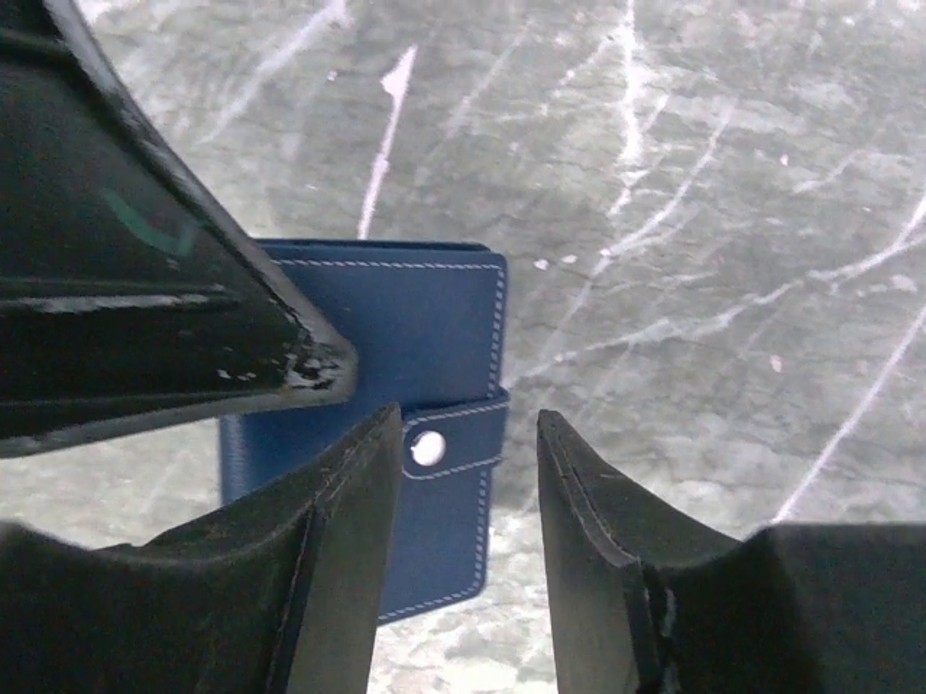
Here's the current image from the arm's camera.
Which way, and how far, should the hand shift sideways to be centered on the blue wallet at 404,295?
-> 16 mm left
Give the along-axis distance from the fingertip plane to the blue wallet at 404,295.
[A] 112 mm
[B] 30 mm
[C] 58 mm
[D] 15 mm
-> [B]
